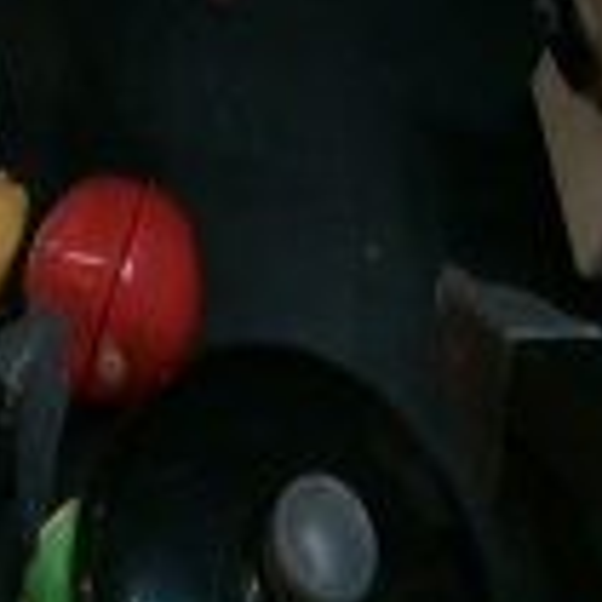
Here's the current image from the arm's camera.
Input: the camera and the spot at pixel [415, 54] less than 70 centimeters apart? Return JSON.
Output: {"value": true}
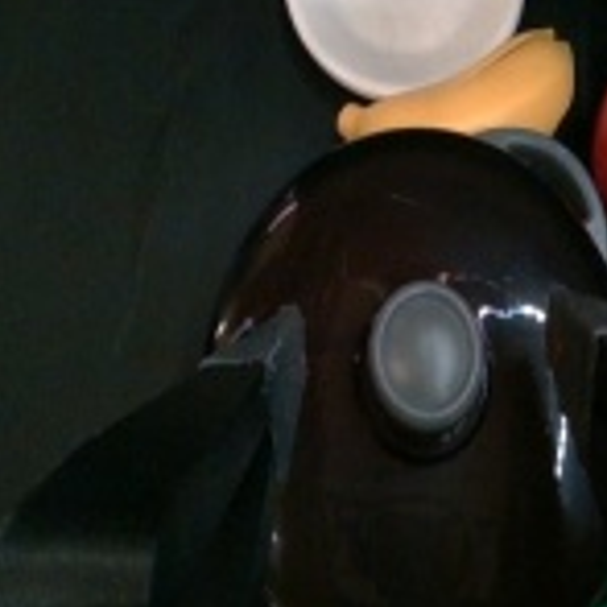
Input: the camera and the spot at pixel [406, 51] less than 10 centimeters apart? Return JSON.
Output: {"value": false}
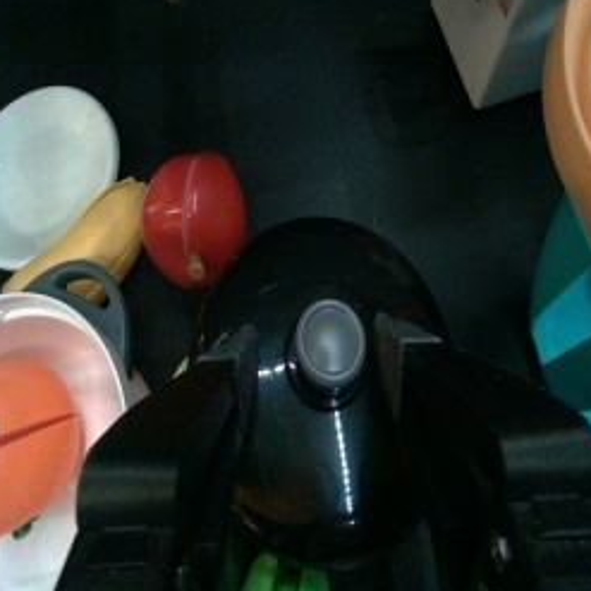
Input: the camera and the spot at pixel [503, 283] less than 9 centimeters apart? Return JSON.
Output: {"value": false}
